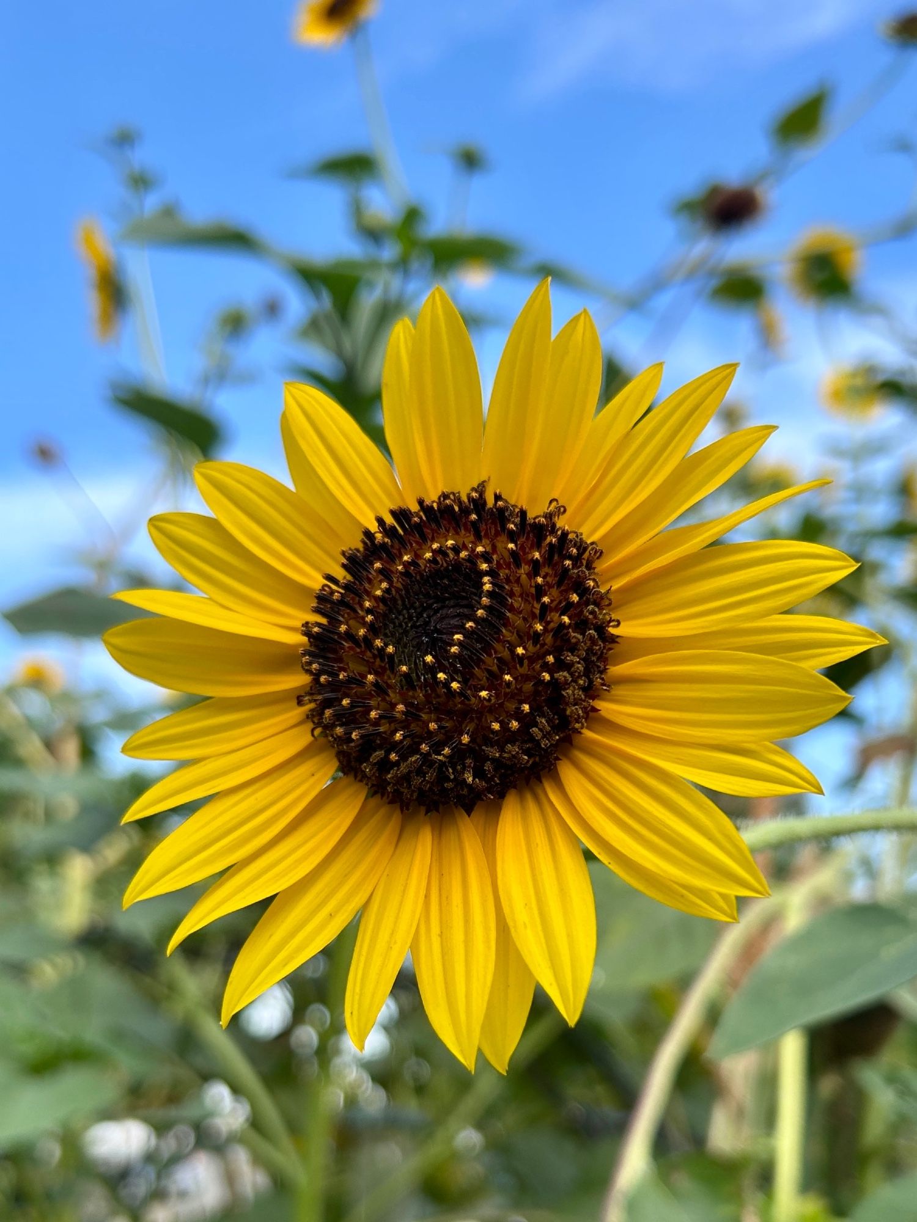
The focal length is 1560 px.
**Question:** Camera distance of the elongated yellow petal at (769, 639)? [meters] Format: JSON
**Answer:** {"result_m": 0.166}

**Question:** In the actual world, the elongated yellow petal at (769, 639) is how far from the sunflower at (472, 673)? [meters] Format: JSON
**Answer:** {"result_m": 0.037}

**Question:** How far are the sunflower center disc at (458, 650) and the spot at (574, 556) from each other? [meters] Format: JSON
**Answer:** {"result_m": 0.018}

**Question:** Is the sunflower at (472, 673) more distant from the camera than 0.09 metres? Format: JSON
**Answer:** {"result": true}

